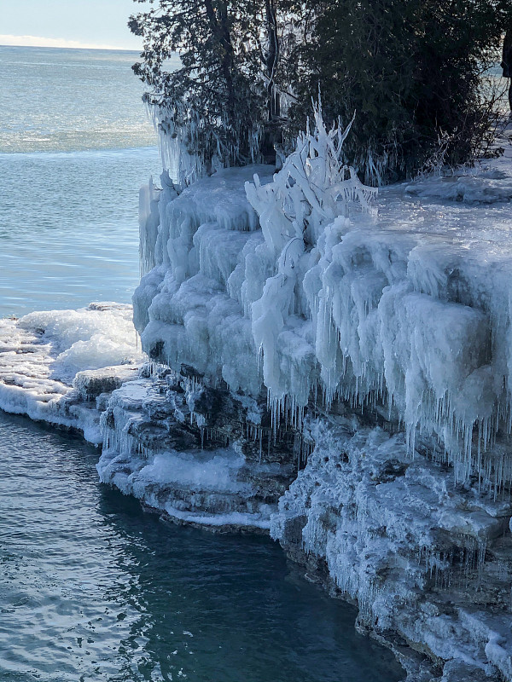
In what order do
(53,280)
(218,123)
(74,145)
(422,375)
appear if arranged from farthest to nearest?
(74,145) → (53,280) → (218,123) → (422,375)

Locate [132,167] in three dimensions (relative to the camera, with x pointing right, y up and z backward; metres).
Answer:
(-7.09, 9.99, -53.22)

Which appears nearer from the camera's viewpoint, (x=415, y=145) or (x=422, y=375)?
(x=422, y=375)

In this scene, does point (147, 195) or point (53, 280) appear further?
point (53, 280)

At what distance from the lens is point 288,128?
18.6 metres

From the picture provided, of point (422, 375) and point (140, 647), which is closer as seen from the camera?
point (422, 375)

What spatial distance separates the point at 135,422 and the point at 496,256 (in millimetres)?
9113

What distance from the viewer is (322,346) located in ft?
39.8

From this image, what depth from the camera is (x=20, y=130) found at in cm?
6431

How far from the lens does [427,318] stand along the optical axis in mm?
10289

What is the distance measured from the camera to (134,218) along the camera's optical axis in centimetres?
4450

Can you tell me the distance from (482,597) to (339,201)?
20.3 feet

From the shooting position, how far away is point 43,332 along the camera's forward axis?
88.0 ft

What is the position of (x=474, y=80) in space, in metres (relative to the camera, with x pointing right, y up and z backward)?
(4.24, 5.04, -17.91)

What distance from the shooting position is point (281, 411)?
15703 millimetres

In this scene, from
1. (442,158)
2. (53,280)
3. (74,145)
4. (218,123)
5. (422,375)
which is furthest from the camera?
(74,145)

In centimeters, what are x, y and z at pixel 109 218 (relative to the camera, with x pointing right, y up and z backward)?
(-700, 586, -4425)

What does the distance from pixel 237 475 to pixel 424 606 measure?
5103 mm

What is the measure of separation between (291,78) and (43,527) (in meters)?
10.4

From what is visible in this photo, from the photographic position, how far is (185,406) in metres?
17.6

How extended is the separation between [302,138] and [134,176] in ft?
112

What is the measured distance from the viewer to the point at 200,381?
16.4 meters

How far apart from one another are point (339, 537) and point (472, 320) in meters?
4.65
